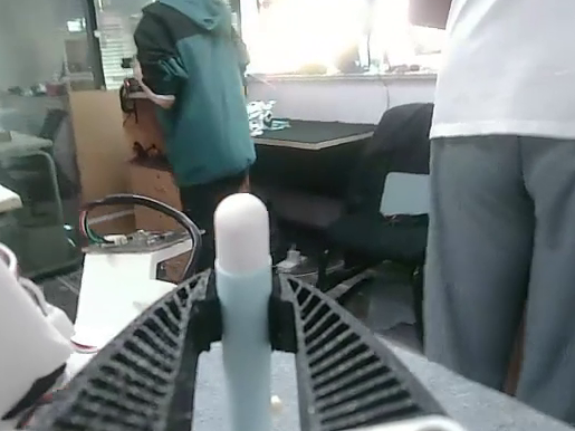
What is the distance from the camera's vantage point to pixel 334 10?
96.15 inches

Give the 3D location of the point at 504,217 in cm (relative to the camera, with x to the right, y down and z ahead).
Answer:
(28.9, 0.2, 68.7)

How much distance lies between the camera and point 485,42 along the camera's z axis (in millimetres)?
647

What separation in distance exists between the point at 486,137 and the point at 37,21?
2.548 meters

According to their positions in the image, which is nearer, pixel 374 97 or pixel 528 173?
pixel 528 173

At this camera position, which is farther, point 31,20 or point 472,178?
point 31,20

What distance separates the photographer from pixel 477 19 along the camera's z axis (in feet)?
2.140

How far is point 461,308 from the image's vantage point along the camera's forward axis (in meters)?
0.774

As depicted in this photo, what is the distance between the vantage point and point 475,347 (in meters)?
0.784

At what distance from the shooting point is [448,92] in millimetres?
711

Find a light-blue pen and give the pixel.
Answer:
(246, 313)

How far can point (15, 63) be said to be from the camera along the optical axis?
2488mm

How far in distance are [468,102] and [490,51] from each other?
68mm

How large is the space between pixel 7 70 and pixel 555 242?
261.8cm

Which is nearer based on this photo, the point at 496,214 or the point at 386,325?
the point at 496,214

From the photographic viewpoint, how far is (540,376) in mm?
708

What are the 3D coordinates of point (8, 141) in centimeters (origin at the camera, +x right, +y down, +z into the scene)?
(-131.0, -34.9, 236.6)

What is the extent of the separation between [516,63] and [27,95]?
8.266 ft
